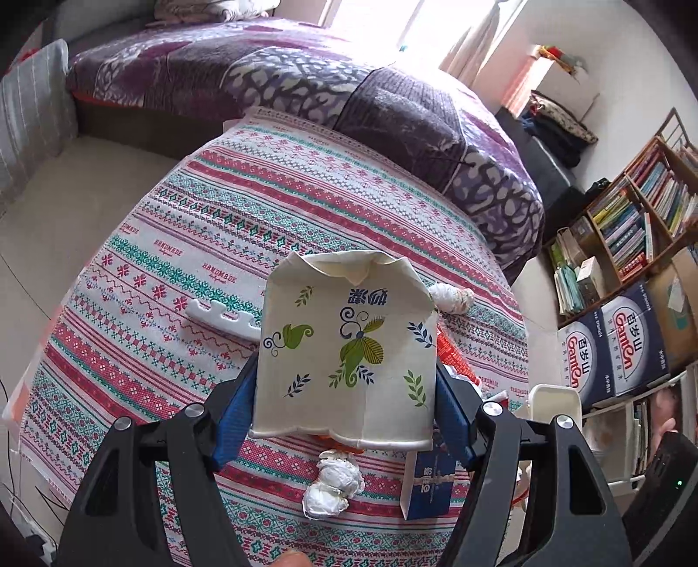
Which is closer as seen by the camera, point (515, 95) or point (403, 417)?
point (403, 417)

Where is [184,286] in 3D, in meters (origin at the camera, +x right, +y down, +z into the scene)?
(-0.159, -0.003, 0.234)

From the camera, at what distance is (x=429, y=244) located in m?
0.370

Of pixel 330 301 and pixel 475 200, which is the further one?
pixel 475 200

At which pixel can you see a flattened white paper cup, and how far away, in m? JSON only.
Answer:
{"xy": [345, 349], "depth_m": 0.100}

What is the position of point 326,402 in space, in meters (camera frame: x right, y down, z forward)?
(-0.006, 0.042, 0.094)

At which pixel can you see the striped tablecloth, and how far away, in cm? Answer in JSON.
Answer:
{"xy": [153, 262], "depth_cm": 23.1}

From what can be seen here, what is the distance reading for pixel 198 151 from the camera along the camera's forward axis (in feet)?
1.064

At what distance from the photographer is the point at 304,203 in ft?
1.091

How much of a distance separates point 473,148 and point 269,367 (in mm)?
580

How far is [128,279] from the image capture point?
8.33 inches

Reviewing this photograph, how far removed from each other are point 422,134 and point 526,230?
313mm

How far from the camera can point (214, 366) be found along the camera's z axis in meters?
0.212

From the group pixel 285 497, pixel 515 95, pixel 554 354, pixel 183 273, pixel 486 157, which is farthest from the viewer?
pixel 515 95

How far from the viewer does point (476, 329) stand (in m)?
0.336

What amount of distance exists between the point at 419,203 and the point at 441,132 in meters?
0.192

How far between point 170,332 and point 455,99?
40.82 inches

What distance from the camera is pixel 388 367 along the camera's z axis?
98 millimetres

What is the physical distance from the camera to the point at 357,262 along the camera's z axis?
110 millimetres
